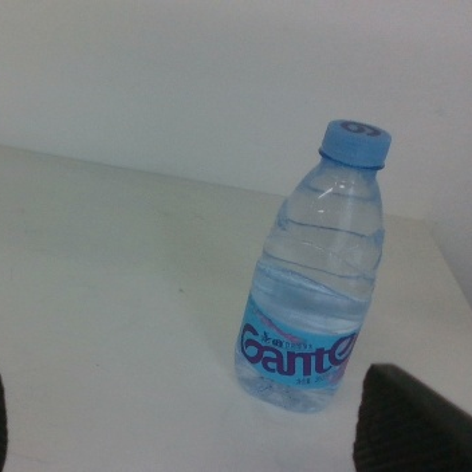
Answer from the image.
(1) Scanned at equal distance, which of the bottle at (x=317, y=267) or the blue cap at (x=356, y=145) would fill fewer pixels of a time-of-flight sensor's image?
1: the bottle 2: the blue cap
Solution: 2
(2) Which would leave less of the scene visible when the robot holds it up to its camera, the bottle at (x=317, y=267) or the blue cap at (x=356, y=145)?
1: the bottle 2: the blue cap
Solution: 1
